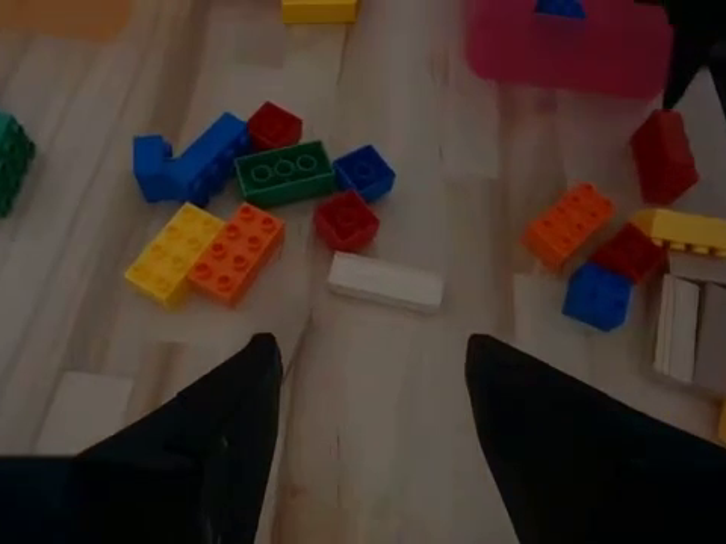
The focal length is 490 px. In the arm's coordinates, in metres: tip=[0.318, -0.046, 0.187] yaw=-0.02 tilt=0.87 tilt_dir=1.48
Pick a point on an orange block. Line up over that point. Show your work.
Orange block: at (248, 241)
Spot straight below the gripper: (325, 477)
Offset right in the picture ≈ -0.052 m
Offset up in the picture ≈ 0.136 m
Picture right, in the arm's axes = (cos(yaw), sin(yaw)) = (cos(-0.02), sin(-0.02)) = (1.000, -0.020)
Picture up, in the arm's axes = (-sin(yaw), cos(yaw)) = (0.020, 1.000)
Move = offset right × picture right + offset up × picture up = -0.052 × (1.000, -0.020) + 0.136 × (0.020, 1.000) = (-0.049, 0.137) m
New position = tip + move = (0.318, -0.046) + (-0.049, 0.137) = (0.269, 0.091) m
Length of the move = √((-0.049)² + 0.137²) = 0.145 m
Lined up before moving (within 0.02 m)? 0.145 ≥ 0.02, so no
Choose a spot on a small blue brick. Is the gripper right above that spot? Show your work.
Small blue brick: at (366, 174)
Spot straight below the gripper: (325, 477)
Offset right in the picture ≈ 0.025 m
Offset up in the picture ≈ 0.193 m
Picture right, in the arm's axes = (cos(yaw), sin(yaw)) = (cos(-0.02), sin(-0.02)) = (1.000, -0.020)
Picture up, in the arm's axes = (-sin(yaw), cos(yaw)) = (0.020, 1.000)
Move = offset right × picture right + offset up × picture up = 0.025 × (1.000, -0.020) + 0.193 × (0.020, 1.000) = (0.029, 0.193) m
New position = tip + move = (0.318, -0.046) + (0.029, 0.193) = (0.347, 0.147) m
Length of the move = √(0.029² + 0.193²) = 0.195 m
Lined up (within 0.02 m)? 0.195 ≥ 0.02, so no
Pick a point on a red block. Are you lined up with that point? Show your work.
Red block: at (658, 142)
Spot straight below the gripper: (325, 477)
Offset right in the picture ≈ 0.245 m
Offset up in the picture ≈ 0.230 m
Picture right, in the arm's axes = (cos(yaw), sin(yaw)) = (cos(-0.02), sin(-0.02)) = (1.000, -0.020)
Picture up, in the arm's axes = (-sin(yaw), cos(yaw)) = (0.020, 1.000)
Move = offset right × picture right + offset up × picture up = 0.245 × (1.000, -0.020) + 0.230 × (0.020, 1.000) = (0.250, 0.225) m
New position = tip + move = (0.318, -0.046) + (0.250, 0.225) = (0.568, 0.179) m
Length of the move = √(0.250² + 0.225²) = 0.336 m
Lined up (within 0.02 m)? 0.336 ≥ 0.02, so no
